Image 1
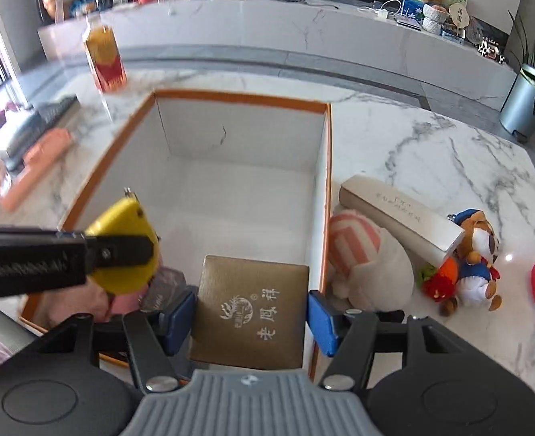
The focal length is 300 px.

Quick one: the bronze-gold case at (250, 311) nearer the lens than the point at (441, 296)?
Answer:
Yes.
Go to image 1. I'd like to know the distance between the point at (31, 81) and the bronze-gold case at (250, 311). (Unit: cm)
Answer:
About 258.2 cm apart.
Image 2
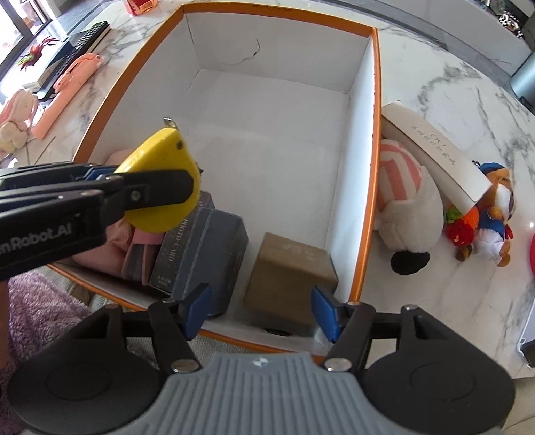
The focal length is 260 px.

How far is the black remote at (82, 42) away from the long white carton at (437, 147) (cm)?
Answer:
64.4 cm or so.
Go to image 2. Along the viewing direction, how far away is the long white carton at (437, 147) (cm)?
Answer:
Close to 24.0 cm.
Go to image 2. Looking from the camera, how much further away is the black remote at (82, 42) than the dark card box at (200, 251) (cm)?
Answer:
The black remote at (82, 42) is farther by 16.3 cm.
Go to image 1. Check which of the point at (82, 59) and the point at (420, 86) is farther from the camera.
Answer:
It's the point at (82, 59).
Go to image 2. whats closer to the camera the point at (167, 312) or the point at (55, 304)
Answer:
The point at (167, 312).
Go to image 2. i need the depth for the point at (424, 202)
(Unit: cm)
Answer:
Estimated at 19.2 cm.
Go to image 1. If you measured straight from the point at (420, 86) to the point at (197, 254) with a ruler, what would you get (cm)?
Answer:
170.5 cm
